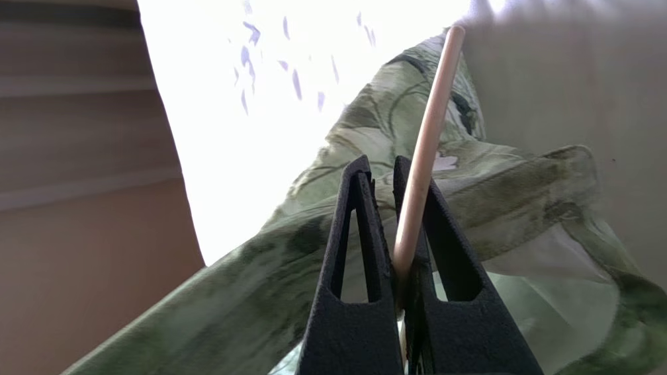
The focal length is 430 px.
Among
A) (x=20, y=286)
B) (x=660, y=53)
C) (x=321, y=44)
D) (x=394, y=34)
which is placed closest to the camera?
(x=660, y=53)

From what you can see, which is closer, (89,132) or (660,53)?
(660,53)

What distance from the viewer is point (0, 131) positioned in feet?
4.438

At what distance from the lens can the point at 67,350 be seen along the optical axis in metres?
1.453

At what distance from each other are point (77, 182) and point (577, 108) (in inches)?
62.09

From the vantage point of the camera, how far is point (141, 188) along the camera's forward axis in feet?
5.253

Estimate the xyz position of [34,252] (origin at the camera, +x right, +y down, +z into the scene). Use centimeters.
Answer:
(-96.9, 21.3, 141.0)

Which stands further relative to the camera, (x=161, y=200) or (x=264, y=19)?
(x=161, y=200)

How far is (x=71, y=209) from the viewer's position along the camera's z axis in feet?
4.825

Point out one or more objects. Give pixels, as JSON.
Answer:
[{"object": "hanger", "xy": [427, 138]}]

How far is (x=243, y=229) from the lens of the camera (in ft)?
2.253

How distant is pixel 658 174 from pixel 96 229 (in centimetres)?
163.4

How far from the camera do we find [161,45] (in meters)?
0.730

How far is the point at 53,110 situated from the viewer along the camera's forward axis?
1430mm

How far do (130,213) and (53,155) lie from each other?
1.006 feet

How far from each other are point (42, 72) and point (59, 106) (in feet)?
0.376

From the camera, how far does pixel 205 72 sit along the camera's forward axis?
0.653m

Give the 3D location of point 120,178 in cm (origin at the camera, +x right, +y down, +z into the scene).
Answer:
(-76.3, -3.0, 155.7)
